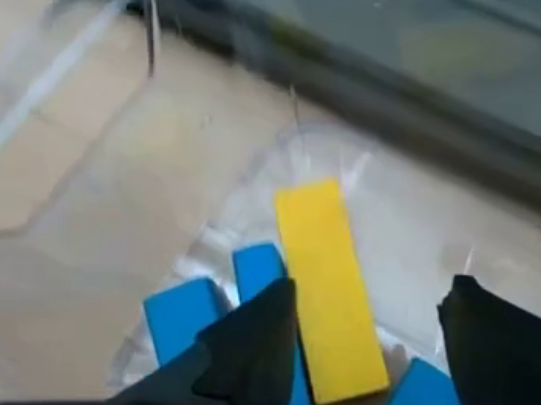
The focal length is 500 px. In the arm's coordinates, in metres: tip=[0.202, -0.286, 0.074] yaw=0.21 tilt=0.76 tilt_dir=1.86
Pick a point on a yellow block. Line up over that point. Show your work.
Yellow block: pixel (347, 370)
Where the gripper would land: (374, 336)
Error right in the picture: about -0.008 m
Error up in the picture: about -0.010 m
Picture right, in the arm's axes = (cos(yaw), sin(yaw)) = (cos(0.21), sin(0.21)) = (0.978, 0.208)
Picture up, in the arm's axes = (-sin(yaw), cos(yaw)) = (-0.208, 0.978)
Move = error right * picture right + error up * picture up = -0.008 * (0.978, 0.208) + (-0.010) * (-0.208, 0.978) = (-0.006, -0.011) m
New position = tip + move = (0.202, -0.286) + (-0.006, -0.011) = (0.196, -0.297) m
Distance to move = sqrt((-0.006)^2 + (-0.011)^2) = 0.013 m
Lined up before moving (within 0.02 m)? 0.013 < 0.02, so yes
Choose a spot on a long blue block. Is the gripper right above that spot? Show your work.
Long blue block: pixel (257, 262)
Where the gripper would land: (374, 336)
Error right in the picture: about -0.037 m
Error up in the picture: about 0.023 m
Picture right, in the arm's axes = (cos(yaw), sin(yaw)) = (cos(0.21), sin(0.21)) = (0.978, 0.208)
Picture up, in the arm's axes = (-sin(yaw), cos(yaw)) = (-0.208, 0.978)
Move = error right * picture right + error up * picture up = -0.037 * (0.978, 0.208) + 0.023 * (-0.208, 0.978) = (-0.041, 0.015) m
New position = tip + move = (0.202, -0.286) + (-0.041, 0.015) = (0.161, -0.271) m
Distance to move = sqrt((-0.041)^2 + 0.015^2) = 0.044 m
Lined up (within 0.02 m)? 0.044 >= 0.02, so no
